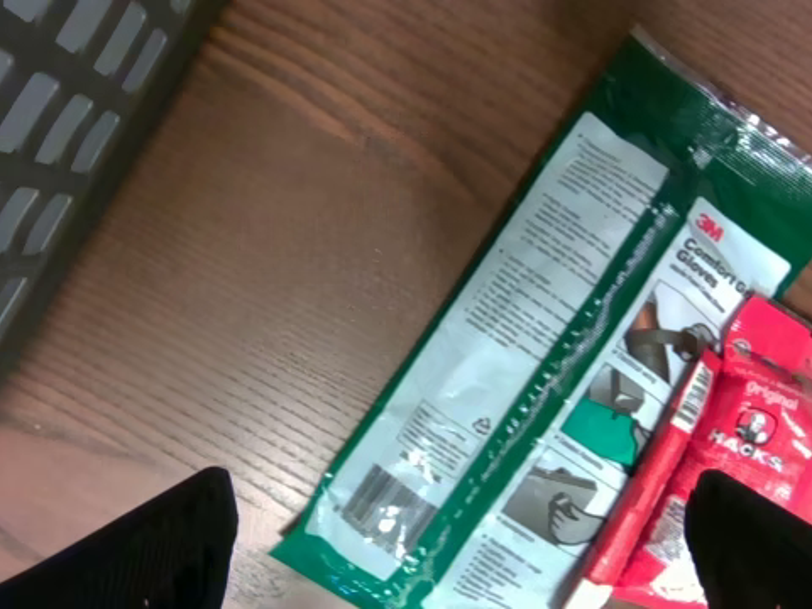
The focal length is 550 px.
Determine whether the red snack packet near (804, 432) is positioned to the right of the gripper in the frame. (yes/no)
yes

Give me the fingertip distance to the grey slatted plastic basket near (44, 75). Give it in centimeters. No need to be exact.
17 centimeters

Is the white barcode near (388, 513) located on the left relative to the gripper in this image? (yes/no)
yes

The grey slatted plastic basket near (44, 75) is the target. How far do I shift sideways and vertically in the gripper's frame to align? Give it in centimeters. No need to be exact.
left 12 centimeters, then up 6 centimeters

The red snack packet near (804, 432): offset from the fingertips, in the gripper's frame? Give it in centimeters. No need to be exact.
right 16 centimeters, then down 9 centimeters, then forward 13 centimeters

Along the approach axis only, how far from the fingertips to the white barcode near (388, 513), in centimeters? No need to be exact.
12 centimeters

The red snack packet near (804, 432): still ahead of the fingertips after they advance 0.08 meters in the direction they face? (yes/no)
yes

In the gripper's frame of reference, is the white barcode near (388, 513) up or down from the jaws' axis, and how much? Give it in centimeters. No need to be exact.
down 13 centimeters

